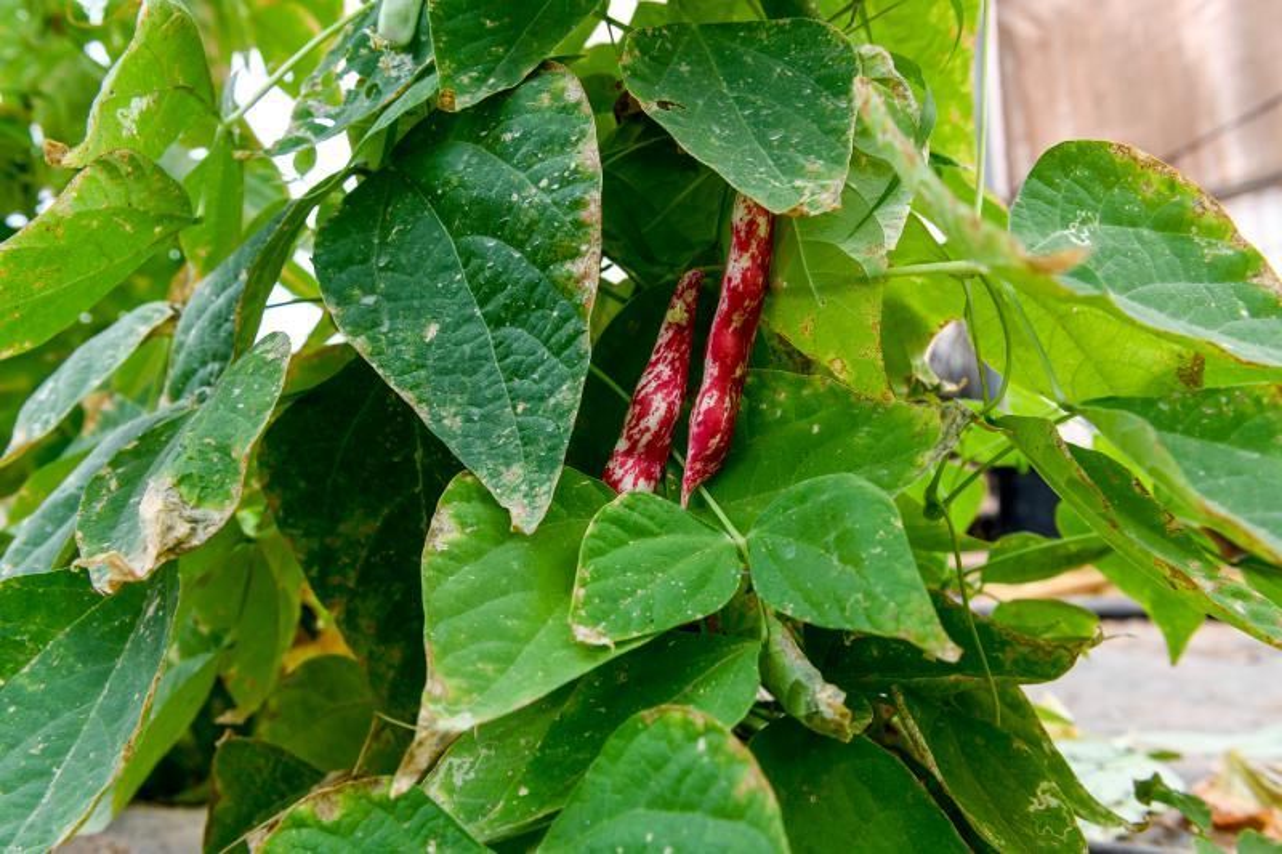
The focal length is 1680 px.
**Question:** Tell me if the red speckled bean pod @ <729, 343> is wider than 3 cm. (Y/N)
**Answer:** N

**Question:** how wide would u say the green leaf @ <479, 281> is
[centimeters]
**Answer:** about 9.0 cm

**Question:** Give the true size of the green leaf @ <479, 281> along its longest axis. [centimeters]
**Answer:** about 13.7 cm

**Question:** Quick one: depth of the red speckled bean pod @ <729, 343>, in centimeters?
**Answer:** about 57.1 cm

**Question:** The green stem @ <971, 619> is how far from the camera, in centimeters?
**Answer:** about 57.7 cm

